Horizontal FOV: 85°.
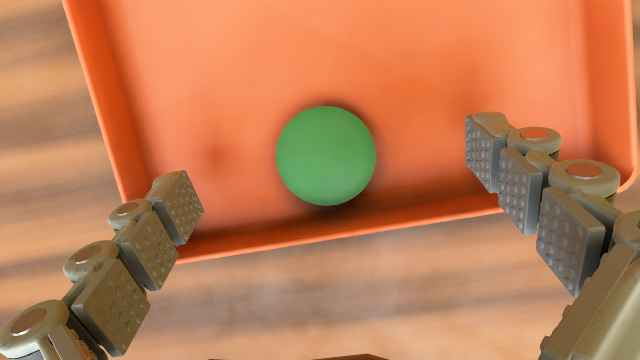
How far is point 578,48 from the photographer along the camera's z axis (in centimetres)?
15.6

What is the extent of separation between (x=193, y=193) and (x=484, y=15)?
0.152 m

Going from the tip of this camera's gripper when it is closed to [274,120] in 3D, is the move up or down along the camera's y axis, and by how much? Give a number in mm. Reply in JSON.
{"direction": "up", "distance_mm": 24}

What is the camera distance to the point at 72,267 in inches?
4.07

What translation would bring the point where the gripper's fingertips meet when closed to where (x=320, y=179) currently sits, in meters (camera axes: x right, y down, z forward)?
(-0.002, 0.005, 0.017)

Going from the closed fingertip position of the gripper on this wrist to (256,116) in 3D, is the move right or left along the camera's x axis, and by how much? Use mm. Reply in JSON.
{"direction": "left", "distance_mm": 34}

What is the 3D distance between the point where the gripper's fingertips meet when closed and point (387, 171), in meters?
0.041

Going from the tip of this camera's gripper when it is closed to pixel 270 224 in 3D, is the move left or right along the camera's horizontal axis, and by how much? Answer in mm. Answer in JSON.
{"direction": "left", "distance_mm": 28}

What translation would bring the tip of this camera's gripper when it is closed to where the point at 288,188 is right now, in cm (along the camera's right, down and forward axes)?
(-1.8, 1.0, 3.2)

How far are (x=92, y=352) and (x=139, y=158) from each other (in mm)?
109

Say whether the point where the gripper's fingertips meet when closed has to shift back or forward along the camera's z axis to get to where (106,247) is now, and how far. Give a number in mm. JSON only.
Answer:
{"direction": "back", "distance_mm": 41}

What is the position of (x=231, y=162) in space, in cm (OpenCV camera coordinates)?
(-4.6, -0.9, 18.1)

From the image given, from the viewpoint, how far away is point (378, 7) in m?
0.162

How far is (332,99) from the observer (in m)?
0.171

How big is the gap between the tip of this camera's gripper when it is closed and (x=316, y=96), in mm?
41

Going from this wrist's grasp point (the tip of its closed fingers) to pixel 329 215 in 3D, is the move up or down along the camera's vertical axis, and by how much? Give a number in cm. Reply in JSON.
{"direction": "down", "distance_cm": 2.4}

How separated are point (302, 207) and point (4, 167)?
6.69 inches

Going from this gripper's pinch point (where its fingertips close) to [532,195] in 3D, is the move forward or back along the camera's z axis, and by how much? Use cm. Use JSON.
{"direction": "back", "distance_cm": 5.1}

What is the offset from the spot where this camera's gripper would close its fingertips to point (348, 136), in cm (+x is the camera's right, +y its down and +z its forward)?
(1.1, -1.4, 1.2)

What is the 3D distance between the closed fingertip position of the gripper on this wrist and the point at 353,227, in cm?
3.2
